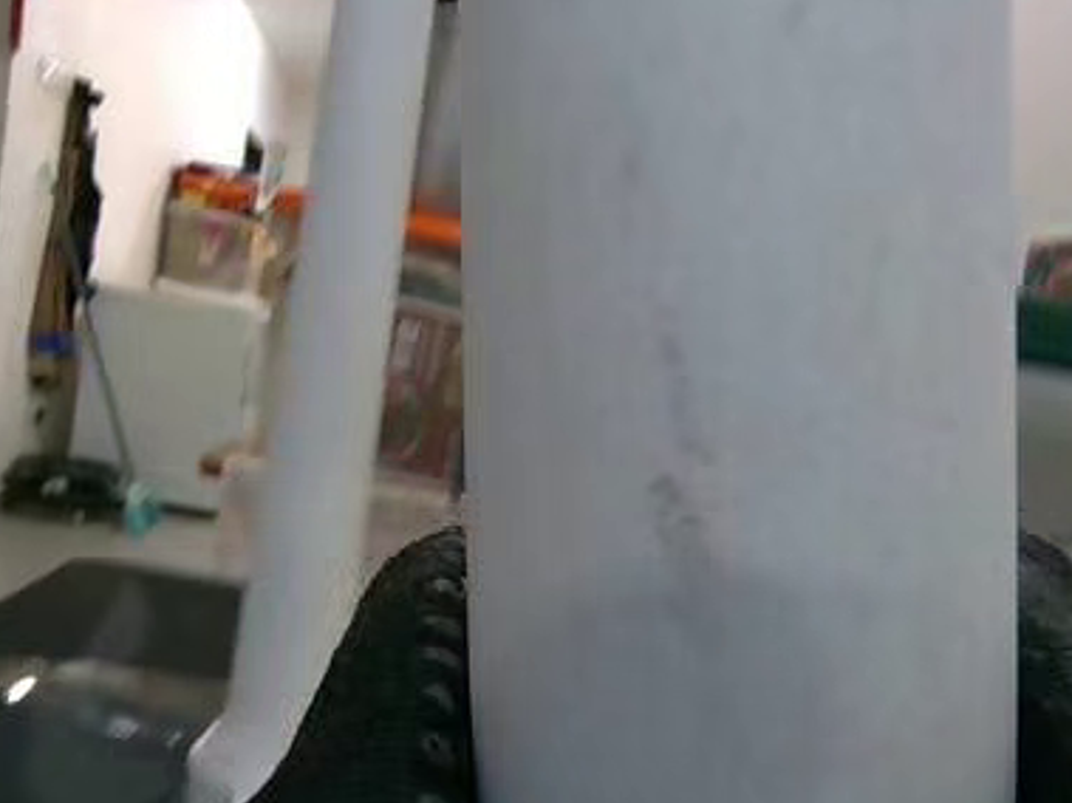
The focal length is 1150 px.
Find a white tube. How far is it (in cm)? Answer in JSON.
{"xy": [745, 241], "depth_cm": 5.7}
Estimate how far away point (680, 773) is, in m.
0.06
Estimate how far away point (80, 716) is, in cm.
42.5
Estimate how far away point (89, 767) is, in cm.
38.8
